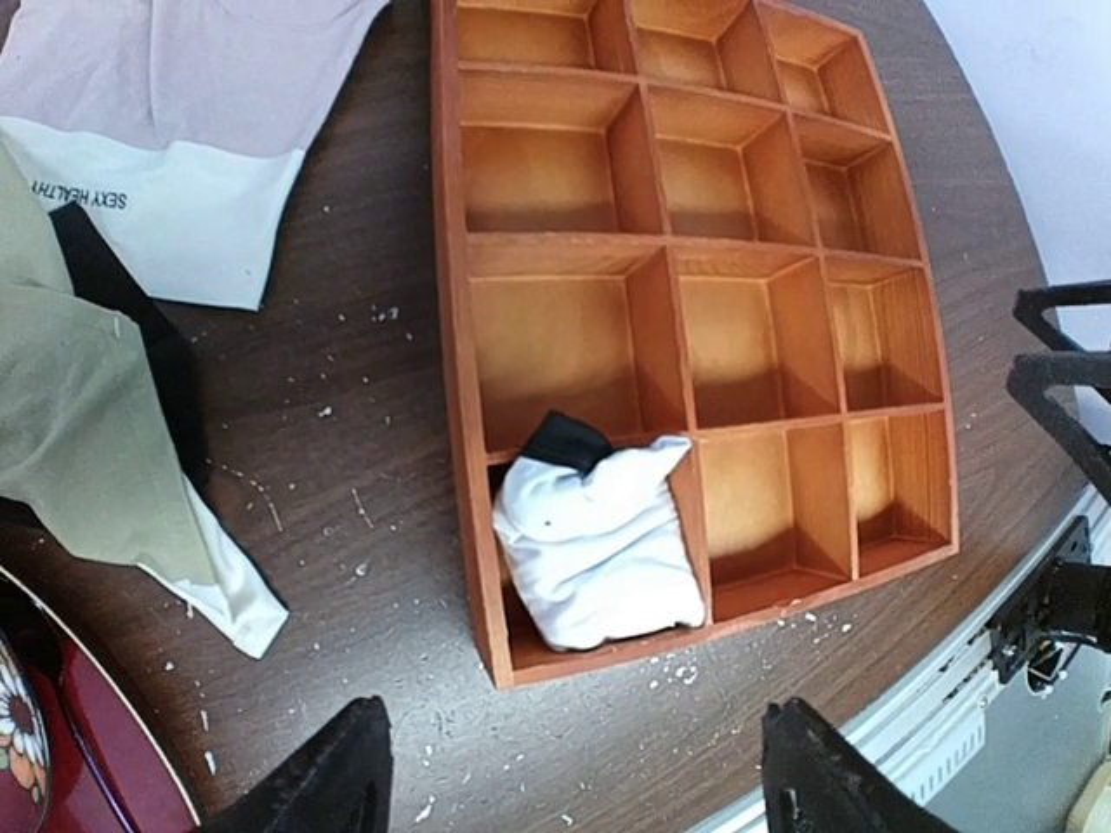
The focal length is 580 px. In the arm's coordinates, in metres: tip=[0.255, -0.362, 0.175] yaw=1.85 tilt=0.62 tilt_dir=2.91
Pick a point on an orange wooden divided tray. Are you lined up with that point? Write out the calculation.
Orange wooden divided tray: pixel (681, 247)
Where the gripper would land, going straight down: (470, 602)
Gap right in the image ~ 0.086 m
Gap up in the image ~ 0.147 m
Image right, in the arm's axes = (cos(yaw), sin(yaw)) = (cos(1.85), sin(1.85)) = (-0.276, 0.961)
Image up, in the arm's axes = (-sin(yaw), cos(yaw)) = (-0.961, -0.276)
Move = gap right * image right + gap up * image up = 0.086 * (-0.276, 0.961) + 0.147 * (-0.961, -0.276) = (-0.165, 0.042) m
Goal = tip + move = (0.255, -0.362) + (-0.165, 0.042) = (0.090, -0.320) m
Distance to move = sqrt((-0.165)**2 + 0.042**2) = 0.170 m
Lined up (within 0.02 m)? 0.170 >= 0.02, so no
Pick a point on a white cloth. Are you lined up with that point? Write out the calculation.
White cloth: pixel (596, 554)
Where the gripper would land, going straight down: (470, 602)
Gap right in the image ~ 0.049 m
Gap up in the image ~ 0.018 m
Image right, in the arm's axes = (cos(yaw), sin(yaw)) = (cos(1.85), sin(1.85)) = (-0.276, 0.961)
Image up, in the arm's axes = (-sin(yaw), cos(yaw)) = (-0.961, -0.276)
Move = gap right * image right + gap up * image up = 0.049 * (-0.276, 0.961) + 0.018 * (-0.961, -0.276) = (-0.031, 0.042) m
Goal = tip + move = (0.255, -0.362) + (-0.031, 0.042) = (0.224, -0.320) m
Distance to move = sqrt((-0.031)**2 + 0.042**2) = 0.052 m
Lined up (within 0.02 m)? 0.052 >= 0.02, so no
